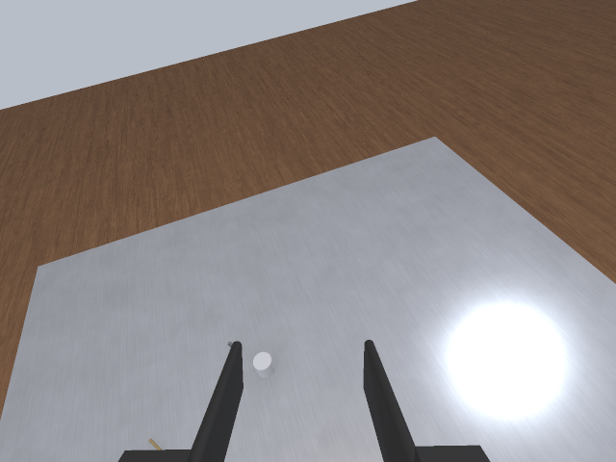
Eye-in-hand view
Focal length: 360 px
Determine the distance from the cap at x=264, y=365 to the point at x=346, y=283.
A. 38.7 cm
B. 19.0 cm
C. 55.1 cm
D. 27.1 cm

B. 19.0 cm

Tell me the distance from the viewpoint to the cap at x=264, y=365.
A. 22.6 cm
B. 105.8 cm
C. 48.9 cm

C. 48.9 cm

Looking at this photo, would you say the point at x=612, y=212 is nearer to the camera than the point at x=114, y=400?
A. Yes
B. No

B. No

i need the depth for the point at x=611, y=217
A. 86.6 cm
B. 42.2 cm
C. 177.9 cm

C. 177.9 cm

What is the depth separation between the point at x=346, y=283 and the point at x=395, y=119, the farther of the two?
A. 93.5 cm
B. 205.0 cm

B. 205.0 cm

